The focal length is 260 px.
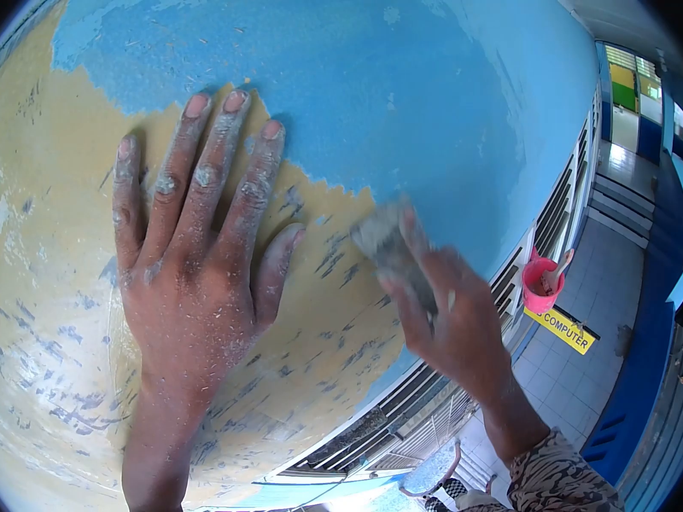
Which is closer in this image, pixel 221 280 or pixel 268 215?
pixel 221 280

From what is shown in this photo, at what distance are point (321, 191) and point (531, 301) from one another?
2.430ft

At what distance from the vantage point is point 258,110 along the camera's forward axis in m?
0.137

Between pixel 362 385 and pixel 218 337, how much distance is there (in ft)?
0.909

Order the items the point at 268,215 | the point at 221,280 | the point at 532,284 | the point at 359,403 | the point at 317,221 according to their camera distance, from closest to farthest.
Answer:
the point at 221,280 → the point at 268,215 → the point at 317,221 → the point at 359,403 → the point at 532,284

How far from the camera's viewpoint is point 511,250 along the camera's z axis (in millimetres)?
486

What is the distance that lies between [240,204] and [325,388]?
255mm

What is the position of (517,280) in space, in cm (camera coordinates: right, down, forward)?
(56.4, 7.2, 69.8)

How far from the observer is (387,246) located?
0.222 metres

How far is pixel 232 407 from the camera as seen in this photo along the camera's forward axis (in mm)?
222

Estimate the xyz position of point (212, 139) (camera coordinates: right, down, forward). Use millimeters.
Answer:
(-67, -62, 116)

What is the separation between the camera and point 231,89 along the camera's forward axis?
12.1 centimetres

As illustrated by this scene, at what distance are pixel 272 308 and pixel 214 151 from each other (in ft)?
0.332

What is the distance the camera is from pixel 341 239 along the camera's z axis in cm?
21.5

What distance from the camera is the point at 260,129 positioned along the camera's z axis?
141mm

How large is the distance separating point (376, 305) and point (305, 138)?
0.615 ft

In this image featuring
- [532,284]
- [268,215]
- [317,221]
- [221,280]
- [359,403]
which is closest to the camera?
[221,280]

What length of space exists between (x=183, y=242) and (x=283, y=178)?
0.262 ft

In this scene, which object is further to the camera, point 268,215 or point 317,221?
point 317,221

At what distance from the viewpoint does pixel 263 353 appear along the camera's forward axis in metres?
0.217

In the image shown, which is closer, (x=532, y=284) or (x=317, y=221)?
(x=317, y=221)

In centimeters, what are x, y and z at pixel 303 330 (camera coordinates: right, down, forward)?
(-3.5, 6.8, 23.4)

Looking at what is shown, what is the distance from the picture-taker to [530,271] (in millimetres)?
648
